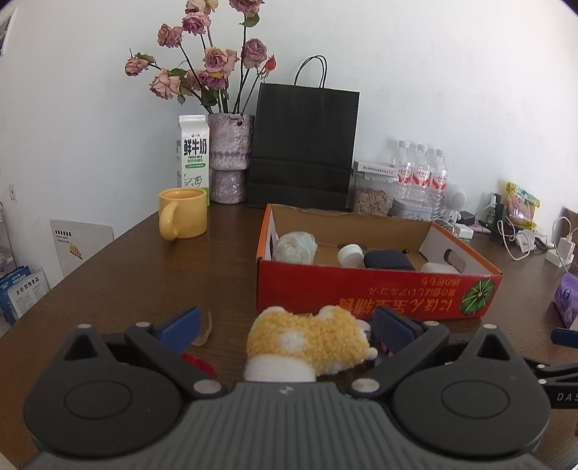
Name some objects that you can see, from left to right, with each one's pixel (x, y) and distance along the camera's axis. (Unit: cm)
1. yellow mug: [182, 212]; 45.1 cm
2. white milk carton: [193, 140]; 58.7 cm
3. flower vase: [231, 135]; 62.3 cm
4. yellow plush toy: [283, 346]; 18.7 cm
5. black paper bag: [303, 138]; 63.1 cm
6. white bottle cap: [350, 255]; 39.7 cm
7. clear plastic container: [373, 184]; 65.8 cm
8. plastic water bottle: [401, 161]; 71.0 cm
9. plastic water bottle: [419, 181]; 69.9 cm
10. plastic water bottle: [438, 179]; 69.6 cm
11. red cardboard box: [451, 280]; 27.3 cm

